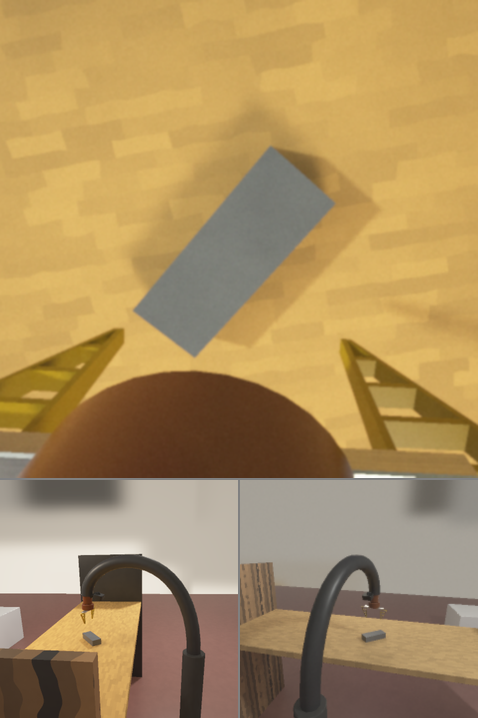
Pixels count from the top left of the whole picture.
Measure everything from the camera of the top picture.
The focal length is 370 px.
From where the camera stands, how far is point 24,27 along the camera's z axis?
21.1cm

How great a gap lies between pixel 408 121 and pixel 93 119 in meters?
0.18

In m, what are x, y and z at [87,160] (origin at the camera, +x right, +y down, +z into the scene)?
(-0.090, -0.046, 0.225)

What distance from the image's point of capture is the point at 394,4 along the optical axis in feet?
0.63

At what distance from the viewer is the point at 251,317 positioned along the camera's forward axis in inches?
9.42

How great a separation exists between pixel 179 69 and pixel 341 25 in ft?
0.30

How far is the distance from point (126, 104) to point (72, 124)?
34 mm

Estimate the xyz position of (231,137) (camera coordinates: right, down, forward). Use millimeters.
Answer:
(-4, -59, 215)

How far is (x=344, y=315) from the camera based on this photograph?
234 millimetres

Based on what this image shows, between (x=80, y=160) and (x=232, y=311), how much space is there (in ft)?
0.42

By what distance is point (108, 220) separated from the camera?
23.2cm

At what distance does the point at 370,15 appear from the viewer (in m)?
0.19

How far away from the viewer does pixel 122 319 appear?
247mm

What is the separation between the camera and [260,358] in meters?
0.24

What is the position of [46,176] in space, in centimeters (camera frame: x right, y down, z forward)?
(-11.6, -3.8, 22.9)

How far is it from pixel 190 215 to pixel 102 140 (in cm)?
6.7

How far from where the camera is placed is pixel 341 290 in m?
0.23
